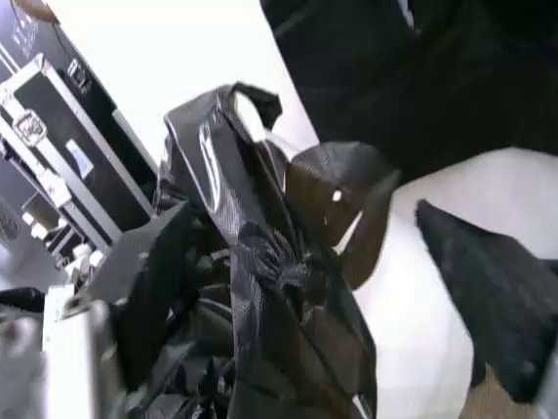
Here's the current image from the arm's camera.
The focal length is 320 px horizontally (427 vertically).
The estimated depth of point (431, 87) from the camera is 37.0 centimetres.
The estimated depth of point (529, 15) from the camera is 27.9 centimetres.
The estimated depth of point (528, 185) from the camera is 42.2 centimetres.
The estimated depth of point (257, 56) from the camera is 52.8 centimetres.
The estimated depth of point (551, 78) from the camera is 30.2 centimetres.
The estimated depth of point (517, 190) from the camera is 43.4 centimetres.
